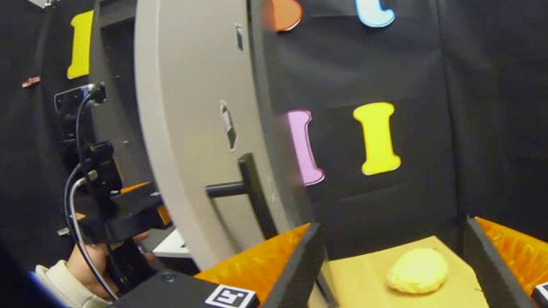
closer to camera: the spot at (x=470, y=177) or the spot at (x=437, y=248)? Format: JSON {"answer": "spot at (x=437, y=248)"}
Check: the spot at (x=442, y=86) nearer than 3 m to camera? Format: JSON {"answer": true}
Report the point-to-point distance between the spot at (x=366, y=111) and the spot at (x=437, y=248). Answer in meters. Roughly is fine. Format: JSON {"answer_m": 0.67}
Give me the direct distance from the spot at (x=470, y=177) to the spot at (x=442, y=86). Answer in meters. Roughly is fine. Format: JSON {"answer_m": 0.48}
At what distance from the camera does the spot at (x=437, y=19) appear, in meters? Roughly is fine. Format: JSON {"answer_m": 1.01}
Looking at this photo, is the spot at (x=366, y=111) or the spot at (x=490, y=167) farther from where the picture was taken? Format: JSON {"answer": "spot at (x=366, y=111)"}
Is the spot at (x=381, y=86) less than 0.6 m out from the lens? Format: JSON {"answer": false}
